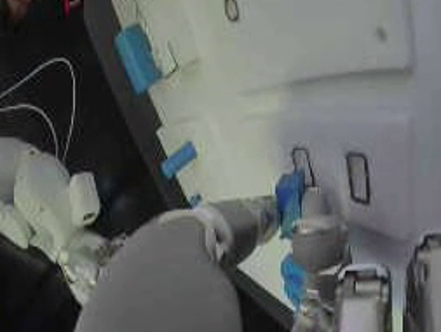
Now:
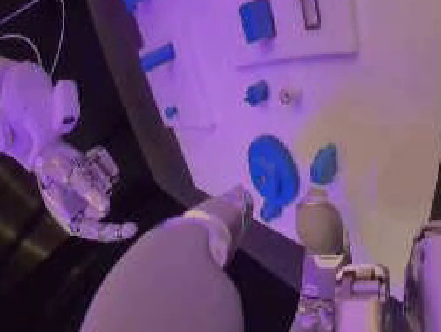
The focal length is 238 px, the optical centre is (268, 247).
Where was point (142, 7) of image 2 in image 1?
[155, 89]
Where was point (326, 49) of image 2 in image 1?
[375, 227]
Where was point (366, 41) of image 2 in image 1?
[421, 227]
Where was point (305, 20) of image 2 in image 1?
[352, 190]
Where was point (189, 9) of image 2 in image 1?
[209, 118]
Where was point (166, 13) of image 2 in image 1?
[183, 110]
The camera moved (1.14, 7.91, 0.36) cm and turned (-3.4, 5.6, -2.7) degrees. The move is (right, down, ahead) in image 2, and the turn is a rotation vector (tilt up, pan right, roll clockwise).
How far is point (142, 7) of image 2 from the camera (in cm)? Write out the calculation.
In image 1: (155, 89)
Lens distortion: too large to triangulate
Estimated depth ≈ 23.2 cm
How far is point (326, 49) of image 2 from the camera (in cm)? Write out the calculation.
In image 1: (375, 227)
Lens distortion: too large to triangulate
Estimated depth ≈ 11.8 cm
